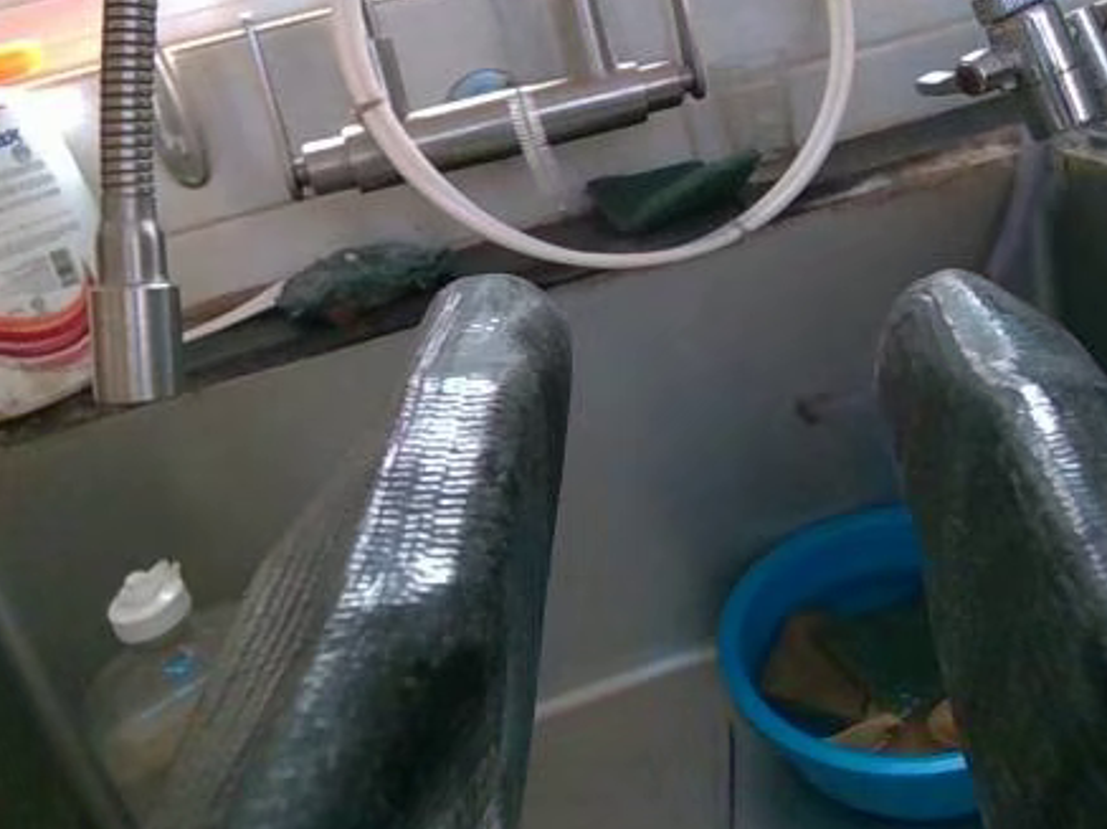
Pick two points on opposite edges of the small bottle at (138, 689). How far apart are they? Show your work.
Actual span ≈ 8.1 cm
Edge pixels: (105, 767), (184, 583)
Apparent span = √((184 - 105)² + (767 - 583)²) = 200 px
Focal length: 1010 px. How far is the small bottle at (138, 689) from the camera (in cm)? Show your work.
Depth = focal length × actual span / apparent span = 1010 × 8.1 / 200 = 40.9 cm
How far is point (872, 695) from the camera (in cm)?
44.2
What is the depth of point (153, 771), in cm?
39.9
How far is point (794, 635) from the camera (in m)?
0.484
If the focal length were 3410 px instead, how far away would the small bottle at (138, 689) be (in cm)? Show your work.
Depth = focal length × actual span / apparent span = 3410 × 8.1 / 200 = 138.1 cm
